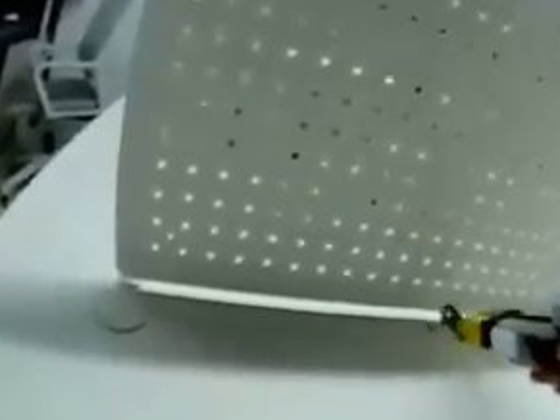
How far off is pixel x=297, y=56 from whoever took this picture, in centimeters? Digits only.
28.5

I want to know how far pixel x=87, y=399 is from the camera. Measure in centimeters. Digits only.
25.9

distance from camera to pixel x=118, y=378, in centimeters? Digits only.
28.3

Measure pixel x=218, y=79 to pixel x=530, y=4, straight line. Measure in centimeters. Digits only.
25.4

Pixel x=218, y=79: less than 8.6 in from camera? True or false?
False.

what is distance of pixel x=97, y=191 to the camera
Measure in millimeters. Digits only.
511

